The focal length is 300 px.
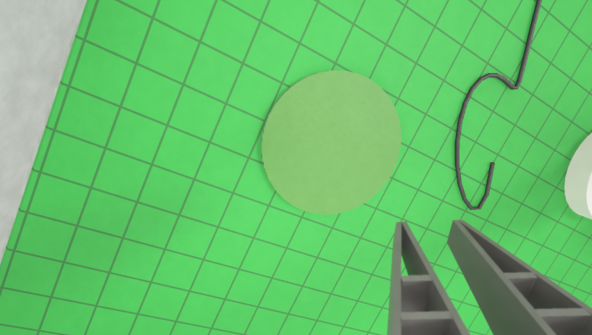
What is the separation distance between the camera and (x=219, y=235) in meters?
0.199

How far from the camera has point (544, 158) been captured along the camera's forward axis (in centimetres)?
24.4

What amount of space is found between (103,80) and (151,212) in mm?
79

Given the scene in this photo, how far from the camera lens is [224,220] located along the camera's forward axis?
197mm

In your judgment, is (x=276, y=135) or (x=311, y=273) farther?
(x=311, y=273)

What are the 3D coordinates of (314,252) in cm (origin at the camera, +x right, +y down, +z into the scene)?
(1.4, 6.3, 21.9)

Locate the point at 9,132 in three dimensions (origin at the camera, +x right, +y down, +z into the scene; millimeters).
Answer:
(-601, -73, 632)

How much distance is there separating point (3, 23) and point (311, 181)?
63.1 centimetres

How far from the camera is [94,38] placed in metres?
0.154

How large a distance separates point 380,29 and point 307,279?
0.180 meters

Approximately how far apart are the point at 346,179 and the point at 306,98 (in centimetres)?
6.2

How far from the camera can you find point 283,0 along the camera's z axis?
0.169 m

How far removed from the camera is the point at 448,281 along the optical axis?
25.7cm

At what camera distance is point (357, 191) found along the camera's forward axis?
0.208 metres

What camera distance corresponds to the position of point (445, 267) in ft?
0.827

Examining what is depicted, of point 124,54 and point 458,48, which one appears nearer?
point 124,54

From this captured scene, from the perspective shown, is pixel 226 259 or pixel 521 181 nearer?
pixel 226 259
